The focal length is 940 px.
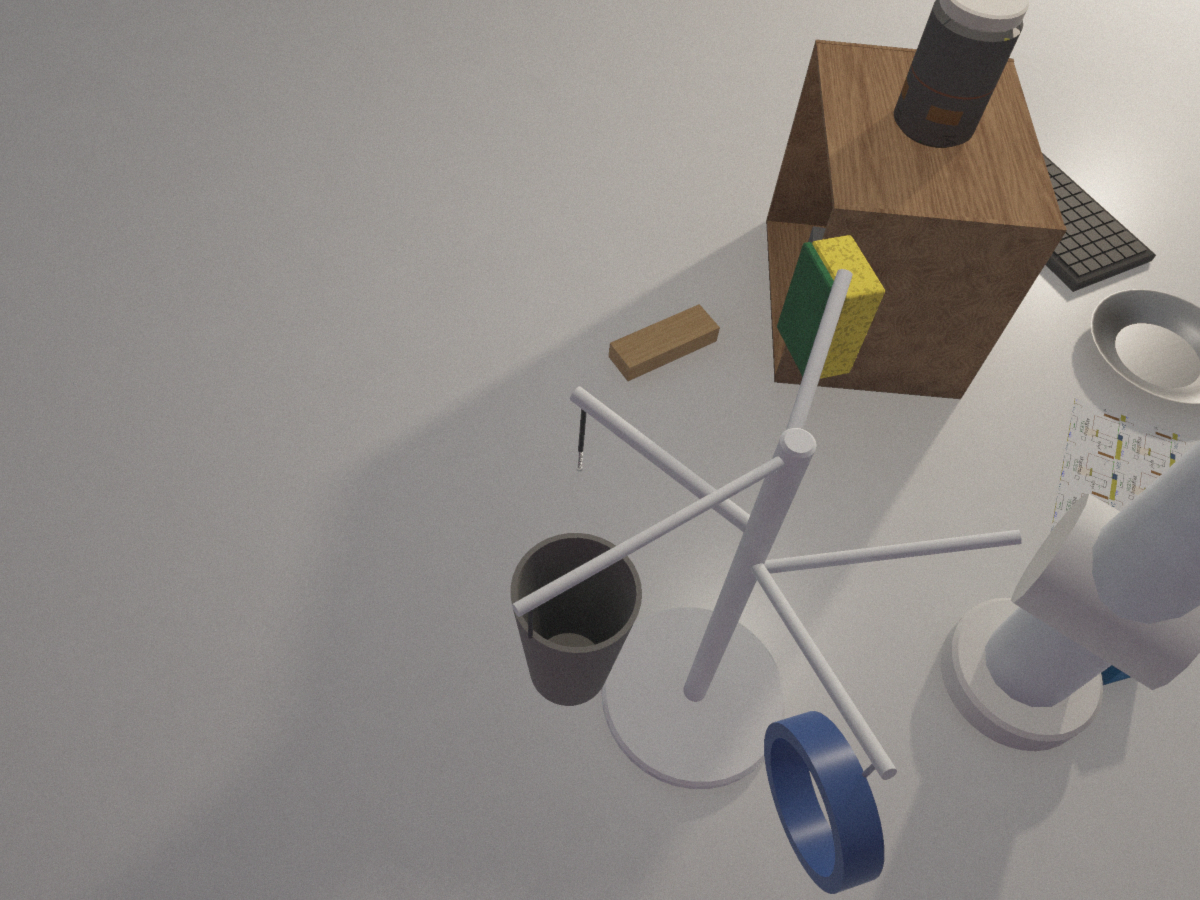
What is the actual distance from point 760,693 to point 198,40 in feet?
3.724

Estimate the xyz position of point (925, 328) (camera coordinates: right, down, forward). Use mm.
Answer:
(320, -120, 929)

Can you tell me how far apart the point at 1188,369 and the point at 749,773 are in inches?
27.67

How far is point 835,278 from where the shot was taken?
601 mm

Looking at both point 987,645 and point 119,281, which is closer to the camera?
point 987,645

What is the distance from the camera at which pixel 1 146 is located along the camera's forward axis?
1.143 meters

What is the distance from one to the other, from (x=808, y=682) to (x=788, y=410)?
29.7cm

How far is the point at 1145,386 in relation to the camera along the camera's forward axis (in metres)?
1.022

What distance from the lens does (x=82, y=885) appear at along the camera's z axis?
700 mm

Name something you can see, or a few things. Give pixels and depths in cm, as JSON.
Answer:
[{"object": "cup", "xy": [575, 617], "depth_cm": 56.8}, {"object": "block", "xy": [663, 342], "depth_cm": 100.4}]

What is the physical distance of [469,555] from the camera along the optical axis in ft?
2.866

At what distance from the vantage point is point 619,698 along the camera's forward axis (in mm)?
792

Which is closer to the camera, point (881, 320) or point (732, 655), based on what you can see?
point (732, 655)

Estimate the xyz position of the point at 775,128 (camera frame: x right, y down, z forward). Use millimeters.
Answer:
(234, -429, 1259)

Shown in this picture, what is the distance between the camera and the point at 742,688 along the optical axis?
2.636 feet

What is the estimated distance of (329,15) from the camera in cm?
133.9

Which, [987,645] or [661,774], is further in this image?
[987,645]

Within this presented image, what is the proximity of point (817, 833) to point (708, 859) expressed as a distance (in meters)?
0.208
